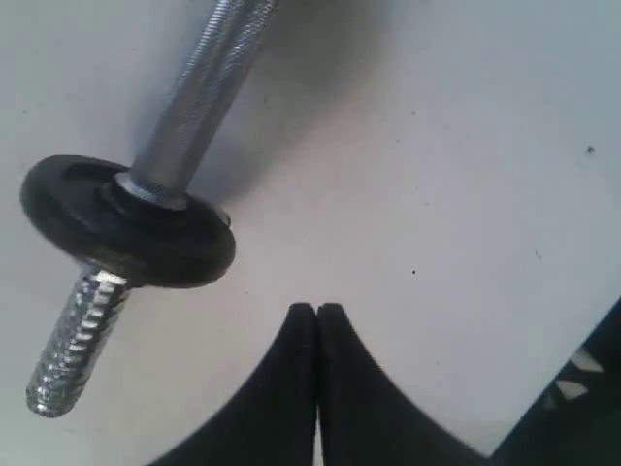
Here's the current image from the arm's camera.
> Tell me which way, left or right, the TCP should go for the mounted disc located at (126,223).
left
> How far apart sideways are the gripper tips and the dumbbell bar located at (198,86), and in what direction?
left 4.6 cm
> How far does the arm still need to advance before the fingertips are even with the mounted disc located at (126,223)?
6.8 cm
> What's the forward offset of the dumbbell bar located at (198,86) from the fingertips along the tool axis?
9.7 cm
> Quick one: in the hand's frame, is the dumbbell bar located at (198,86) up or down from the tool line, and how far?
up 5.1 cm
